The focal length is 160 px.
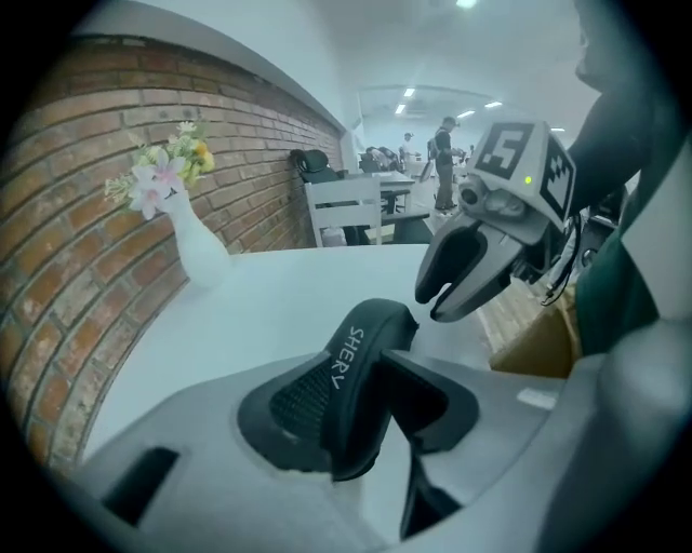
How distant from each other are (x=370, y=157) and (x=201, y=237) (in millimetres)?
2989

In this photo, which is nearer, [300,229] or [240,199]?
[240,199]

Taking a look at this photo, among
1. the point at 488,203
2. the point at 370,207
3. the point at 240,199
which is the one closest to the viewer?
the point at 488,203

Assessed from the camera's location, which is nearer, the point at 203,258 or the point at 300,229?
the point at 203,258

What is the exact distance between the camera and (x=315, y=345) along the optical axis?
184 millimetres

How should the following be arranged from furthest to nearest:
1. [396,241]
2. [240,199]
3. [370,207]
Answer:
[396,241] → [370,207] → [240,199]

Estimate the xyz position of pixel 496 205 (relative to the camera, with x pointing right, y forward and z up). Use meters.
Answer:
(0.125, 0.105, 0.058)

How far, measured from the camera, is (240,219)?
0.524 m

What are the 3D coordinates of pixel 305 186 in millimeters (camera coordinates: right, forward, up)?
(-228, 749, 440)

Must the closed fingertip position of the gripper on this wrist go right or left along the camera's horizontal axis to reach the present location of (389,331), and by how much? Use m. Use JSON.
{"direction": "right", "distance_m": 0.022}

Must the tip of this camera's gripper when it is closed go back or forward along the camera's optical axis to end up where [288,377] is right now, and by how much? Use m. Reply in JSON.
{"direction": "back", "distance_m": 0.045}

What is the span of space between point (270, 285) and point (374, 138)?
4.307m

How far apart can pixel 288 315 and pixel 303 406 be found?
0.169 meters

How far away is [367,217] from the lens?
2.634ft

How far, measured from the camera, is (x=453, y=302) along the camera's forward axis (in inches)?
5.18

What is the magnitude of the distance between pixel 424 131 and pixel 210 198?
4.325m

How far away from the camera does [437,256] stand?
0.170m

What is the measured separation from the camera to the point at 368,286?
257 millimetres

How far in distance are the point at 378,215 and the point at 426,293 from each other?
69.7 cm

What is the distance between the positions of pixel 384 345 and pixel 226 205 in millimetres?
630

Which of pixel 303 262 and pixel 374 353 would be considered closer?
pixel 374 353

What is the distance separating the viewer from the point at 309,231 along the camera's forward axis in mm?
1154

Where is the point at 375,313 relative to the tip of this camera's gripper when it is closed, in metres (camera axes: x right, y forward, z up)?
(0.012, 0.018, 0.021)

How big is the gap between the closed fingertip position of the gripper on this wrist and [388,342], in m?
0.021

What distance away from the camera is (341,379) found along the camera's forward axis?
9.6 centimetres

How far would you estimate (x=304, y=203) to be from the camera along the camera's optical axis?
1055 millimetres

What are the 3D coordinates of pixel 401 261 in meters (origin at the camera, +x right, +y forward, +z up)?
(0.097, 0.300, 0.022)
